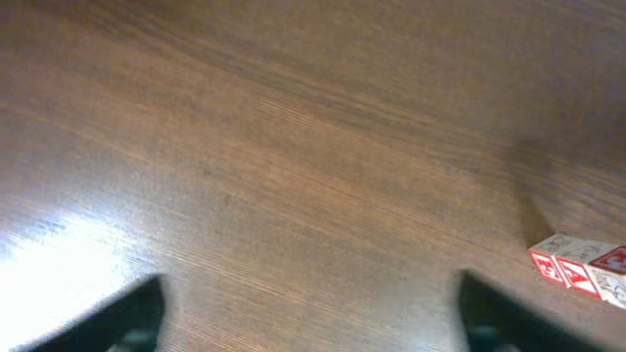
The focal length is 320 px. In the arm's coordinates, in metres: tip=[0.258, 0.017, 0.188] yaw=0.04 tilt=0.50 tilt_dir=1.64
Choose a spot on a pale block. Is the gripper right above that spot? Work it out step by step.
Pale block: at (582, 269)
Where the gripper would land: (317, 223)
Error right in the picture ~ 0.199 m
Error up in the picture ~ -0.028 m
Picture right, in the arm's axes = (cos(yaw), sin(yaw)) = (cos(0.04), sin(0.04)) = (0.999, 0.040)
Picture up, in the arm's axes = (-sin(yaw), cos(yaw)) = (-0.040, 0.999)
Move = error right * picture right + error up * picture up = 0.199 * (0.999, 0.040) + (-0.028) * (-0.040, 0.999) = (0.200, -0.020) m
New position = tip + move = (0.258, 0.017) + (0.200, -0.020) = (0.458, -0.003) m
Distance to move = sqrt(0.200**2 + (-0.020)**2) = 0.201 m
Lined up (within 0.02 m)? 0.201 >= 0.02, so no
